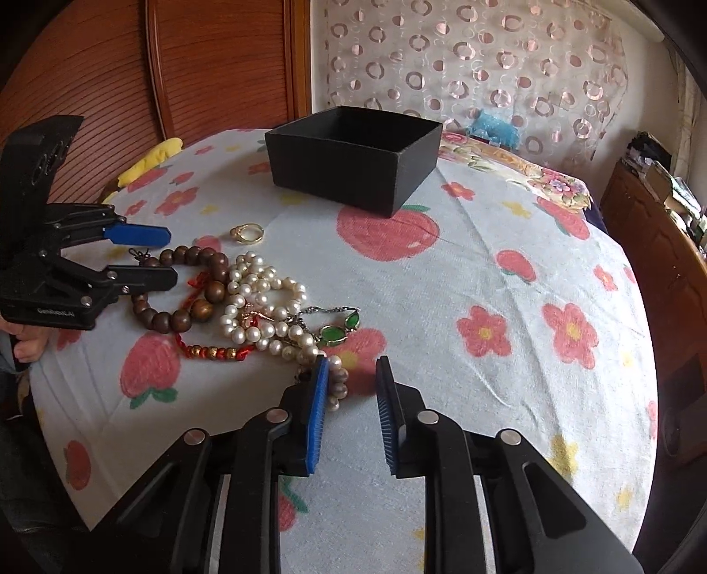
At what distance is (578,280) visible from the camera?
0.562 feet

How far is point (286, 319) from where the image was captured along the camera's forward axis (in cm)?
14.3

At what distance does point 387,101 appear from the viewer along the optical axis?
5.542 ft

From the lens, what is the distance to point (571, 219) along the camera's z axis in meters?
0.23

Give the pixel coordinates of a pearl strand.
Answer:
(261, 300)

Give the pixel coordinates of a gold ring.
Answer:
(248,233)

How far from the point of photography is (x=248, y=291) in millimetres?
146

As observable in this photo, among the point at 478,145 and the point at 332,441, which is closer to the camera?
the point at 332,441

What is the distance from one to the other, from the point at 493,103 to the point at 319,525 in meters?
2.18

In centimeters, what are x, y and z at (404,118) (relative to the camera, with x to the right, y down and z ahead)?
(5.6, -19.1, 24.2)

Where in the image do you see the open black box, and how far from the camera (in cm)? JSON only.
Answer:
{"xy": [354, 164], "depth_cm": 18.5}

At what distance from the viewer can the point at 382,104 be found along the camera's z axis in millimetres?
1722

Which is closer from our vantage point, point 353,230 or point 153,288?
point 153,288

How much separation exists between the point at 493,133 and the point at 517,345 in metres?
1.97

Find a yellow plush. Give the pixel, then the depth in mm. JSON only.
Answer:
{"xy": [150, 159], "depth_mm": 473}

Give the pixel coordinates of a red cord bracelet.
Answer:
(212, 351)

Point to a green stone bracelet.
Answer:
[338, 331]

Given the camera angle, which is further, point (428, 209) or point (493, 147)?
point (493, 147)

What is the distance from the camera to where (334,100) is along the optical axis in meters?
1.84

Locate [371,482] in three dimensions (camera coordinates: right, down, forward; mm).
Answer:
(8, 79, 97)

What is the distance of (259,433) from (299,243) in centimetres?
14.6

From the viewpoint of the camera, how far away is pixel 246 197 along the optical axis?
0.23 m

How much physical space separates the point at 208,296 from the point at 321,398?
0.323 feet
